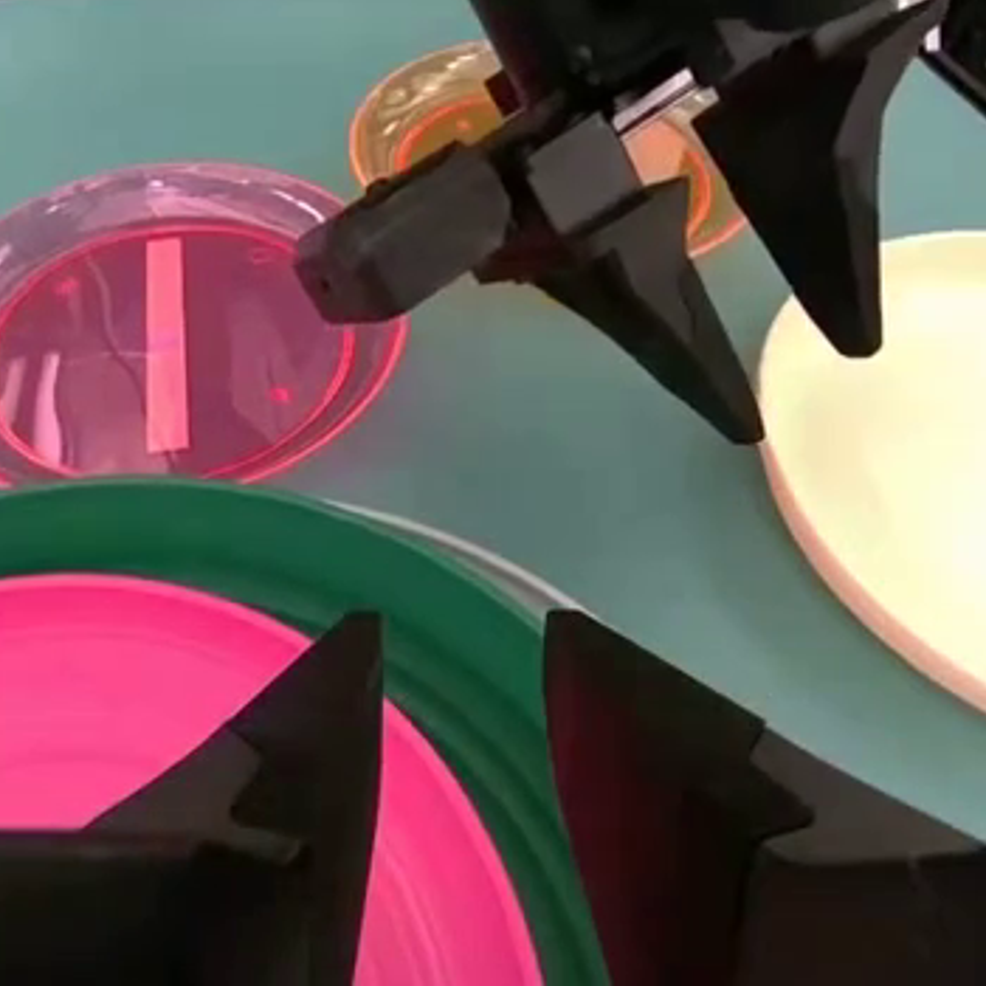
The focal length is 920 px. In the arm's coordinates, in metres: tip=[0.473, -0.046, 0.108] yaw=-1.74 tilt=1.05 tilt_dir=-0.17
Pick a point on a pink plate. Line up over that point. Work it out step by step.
Pink plate: at (4, 733)
Where the gripper would land: (431, 856)
Gap right in the image ≈ -0.088 m
Gap up in the image ≈ 0.026 m
Image right, in the arm's axes = (cos(yaw), sin(yaw)) = (cos(-1.74), sin(-1.74)) = (-0.168, -0.986)
Image up, in the arm's axes = (-sin(yaw), cos(yaw)) = (0.986, -0.168)
Move = gap right · image right + gap up · image up = -0.088 · (-0.168, -0.986) + 0.026 · (0.986, -0.168) = (0.040, 0.082) m
Goal = tip + move = (0.473, -0.046) + (0.040, 0.082) = (0.513, 0.036) m
Distance to move = √(0.040² + 0.082²) = 0.091 m
Already lined up (within 0.02 m)? 0.091 ≥ 0.02, so no
